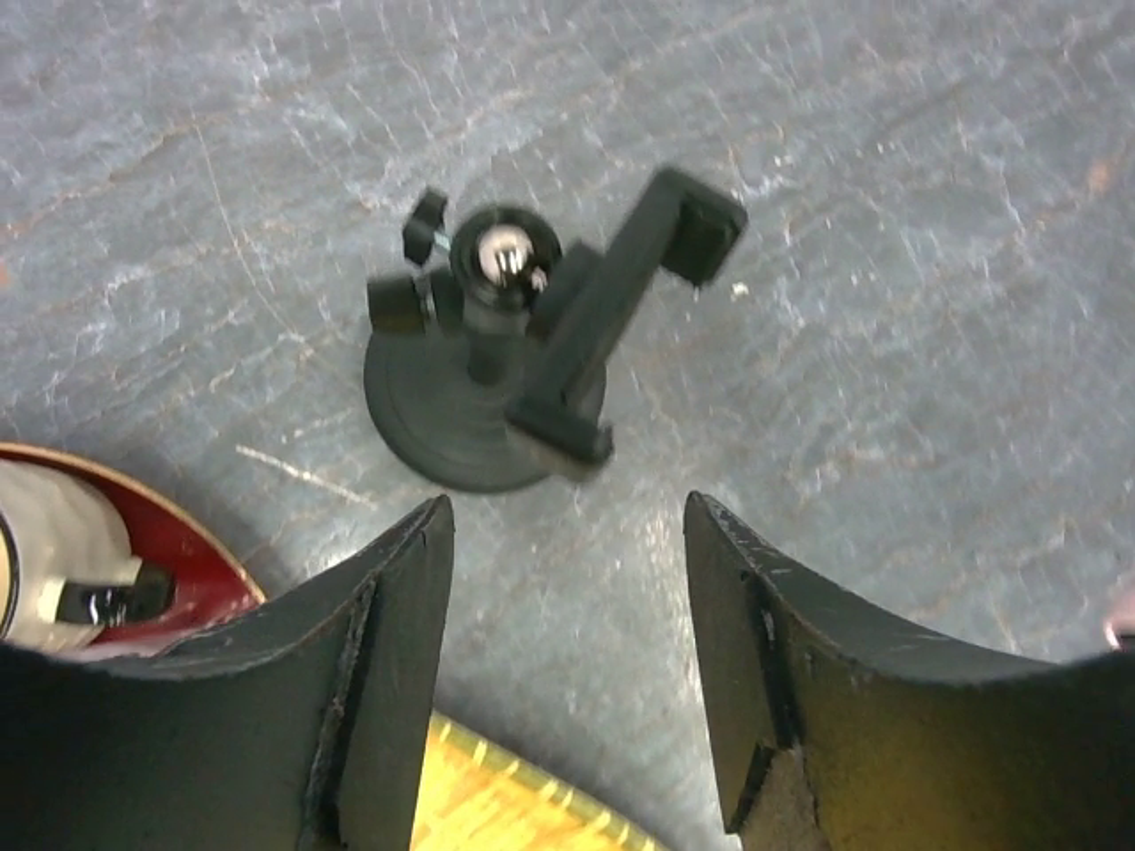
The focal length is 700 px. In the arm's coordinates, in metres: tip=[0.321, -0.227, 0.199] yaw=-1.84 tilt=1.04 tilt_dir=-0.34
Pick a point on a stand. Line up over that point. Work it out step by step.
Stand: pixel (488, 399)
Where the gripper would land: (524, 527)
Error right in the picture ~ -0.019 m
Error up in the picture ~ 0.057 m
Picture right, in the arm's axes = (cos(yaw), sin(yaw)) = (cos(-1.84), sin(-1.84)) = (-0.266, -0.964)
Picture up, in the arm's axes = (-sin(yaw), cos(yaw)) = (0.964, -0.266)
Move = error right * picture right + error up * picture up = -0.019 * (-0.266, -0.964) + 0.057 * (0.964, -0.266) = (0.060, 0.003) m
New position = tip + move = (0.321, -0.227) + (0.060, 0.003) = (0.381, -0.224) m
Length of the move = sqrt(0.060**2 + 0.003**2) = 0.060 m
Lined up to begin with (within 0.02 m)? 0.060 >= 0.02, so no
